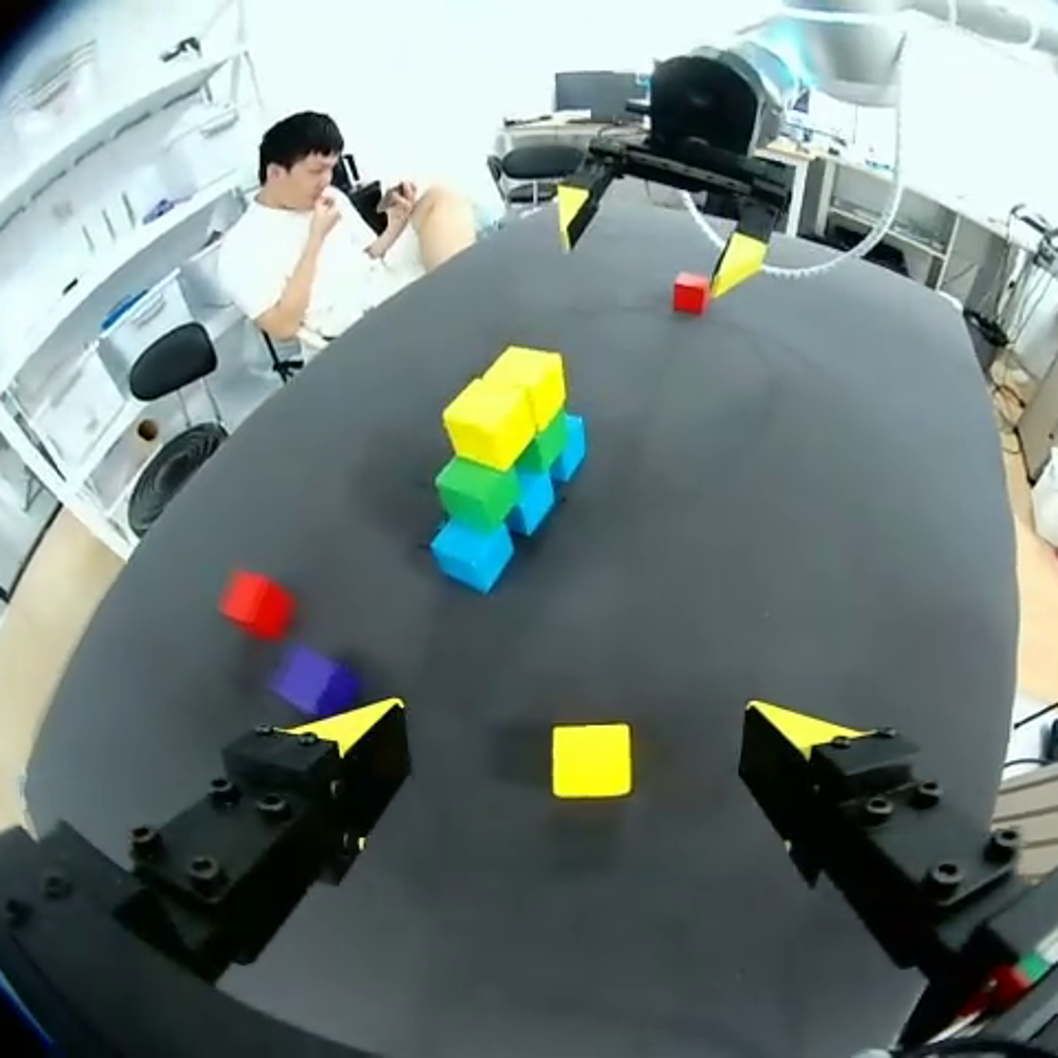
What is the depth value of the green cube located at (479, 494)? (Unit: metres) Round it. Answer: 0.22
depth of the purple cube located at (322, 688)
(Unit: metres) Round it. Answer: 0.20
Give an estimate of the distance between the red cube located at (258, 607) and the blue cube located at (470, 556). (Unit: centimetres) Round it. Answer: 14
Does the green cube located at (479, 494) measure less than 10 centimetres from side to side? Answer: Yes.
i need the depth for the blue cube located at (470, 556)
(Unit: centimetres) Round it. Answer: 24
